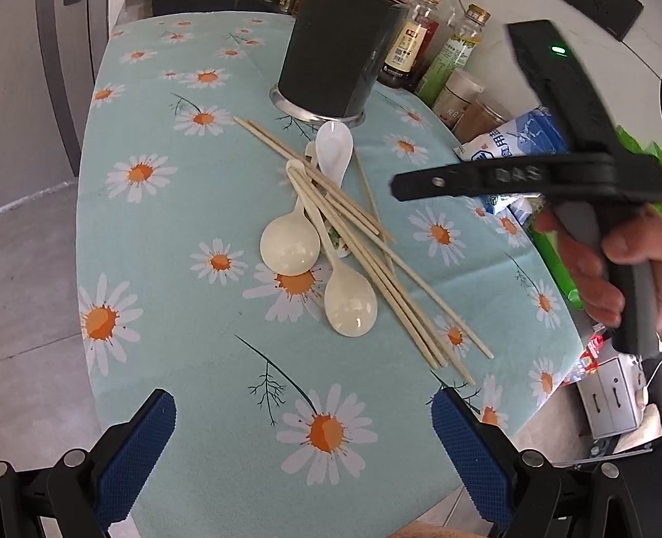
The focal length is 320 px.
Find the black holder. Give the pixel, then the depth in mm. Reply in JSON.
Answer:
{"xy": [335, 46], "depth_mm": 260}

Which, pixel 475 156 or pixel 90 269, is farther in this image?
pixel 475 156

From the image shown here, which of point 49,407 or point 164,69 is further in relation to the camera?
point 49,407

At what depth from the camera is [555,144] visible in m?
0.309

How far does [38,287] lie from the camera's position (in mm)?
879

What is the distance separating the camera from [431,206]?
31.8cm

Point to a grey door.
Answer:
(63,60)

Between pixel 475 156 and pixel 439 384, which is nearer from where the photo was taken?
pixel 439 384

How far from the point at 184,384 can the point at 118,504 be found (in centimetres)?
11.4

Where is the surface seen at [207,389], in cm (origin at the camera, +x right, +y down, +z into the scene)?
(-7.1, 6.9, 16.4)

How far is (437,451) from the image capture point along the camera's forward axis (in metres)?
0.186

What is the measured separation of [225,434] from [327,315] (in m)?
0.102

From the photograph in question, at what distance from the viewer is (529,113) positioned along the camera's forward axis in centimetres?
33.8

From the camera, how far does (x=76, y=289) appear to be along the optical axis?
0.943 meters

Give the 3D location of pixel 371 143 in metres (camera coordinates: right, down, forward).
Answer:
(0.048, -0.145, 0.345)

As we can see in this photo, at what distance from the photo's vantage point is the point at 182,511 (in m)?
0.122

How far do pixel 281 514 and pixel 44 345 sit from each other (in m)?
1.225

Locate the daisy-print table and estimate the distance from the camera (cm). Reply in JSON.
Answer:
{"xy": [180, 370], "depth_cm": 16.5}

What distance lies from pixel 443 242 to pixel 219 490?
275 mm

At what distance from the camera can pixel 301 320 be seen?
8.13 inches
